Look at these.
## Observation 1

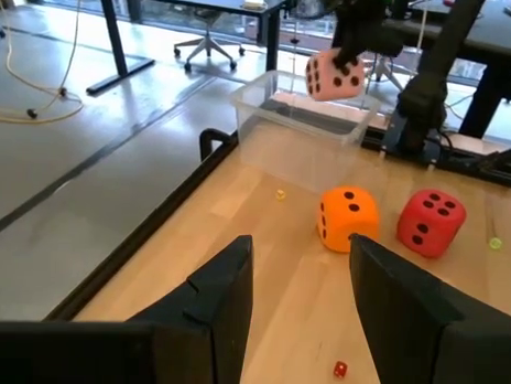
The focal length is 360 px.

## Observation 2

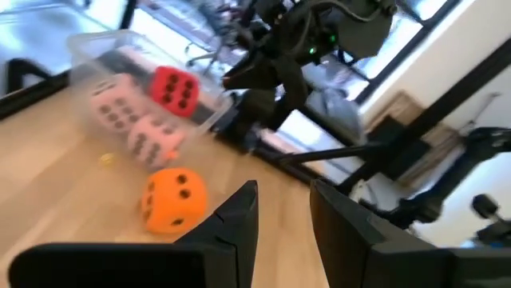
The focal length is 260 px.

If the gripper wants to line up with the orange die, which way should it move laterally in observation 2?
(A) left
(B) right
A

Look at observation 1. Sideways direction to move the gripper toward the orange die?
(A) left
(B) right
B

